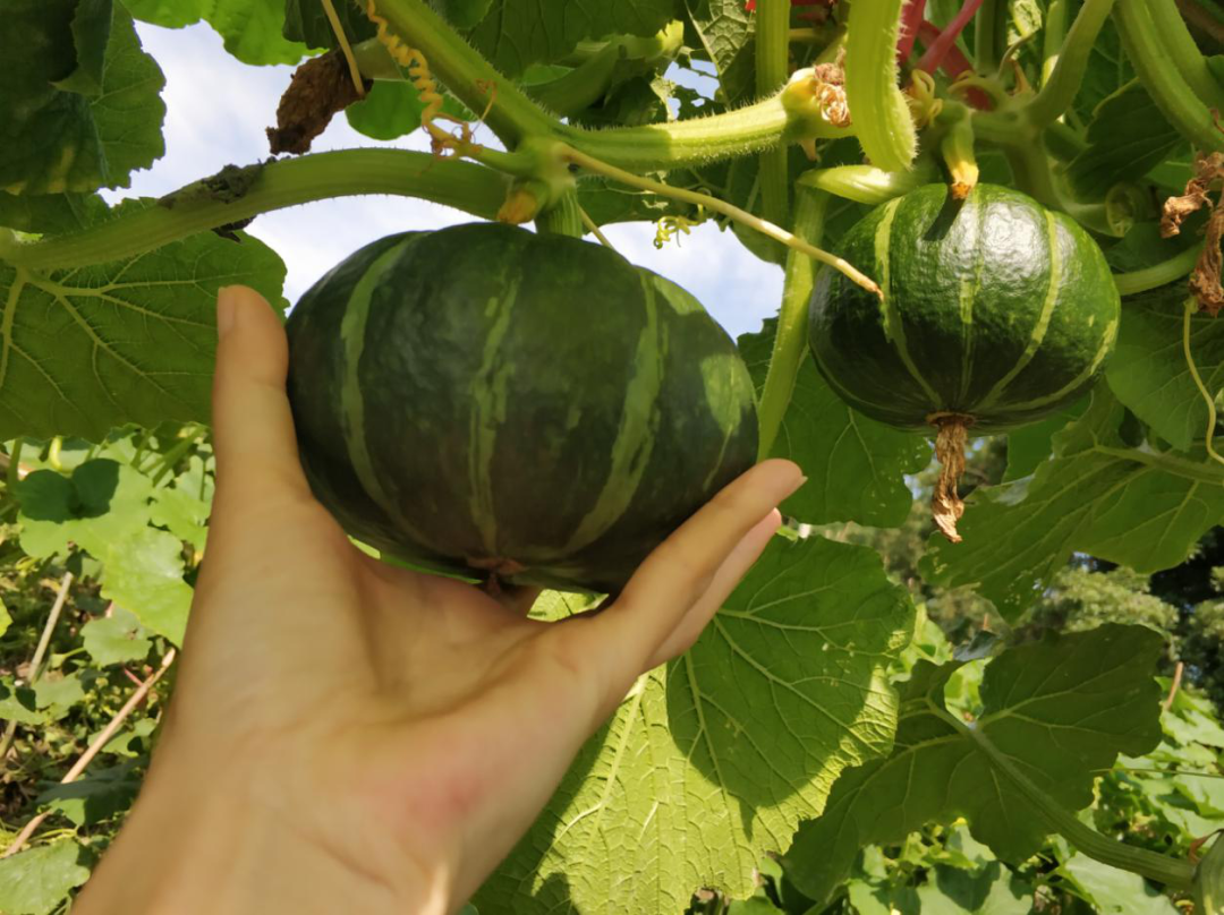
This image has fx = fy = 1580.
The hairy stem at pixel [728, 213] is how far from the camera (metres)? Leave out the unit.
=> 0.477
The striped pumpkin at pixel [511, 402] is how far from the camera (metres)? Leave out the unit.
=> 0.426
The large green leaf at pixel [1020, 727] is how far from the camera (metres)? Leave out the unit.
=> 0.814
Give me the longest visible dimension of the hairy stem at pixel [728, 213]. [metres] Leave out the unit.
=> 0.102
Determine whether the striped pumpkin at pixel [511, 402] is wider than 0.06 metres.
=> Yes.
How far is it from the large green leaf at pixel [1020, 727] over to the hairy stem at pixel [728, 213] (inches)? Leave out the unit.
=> 17.1
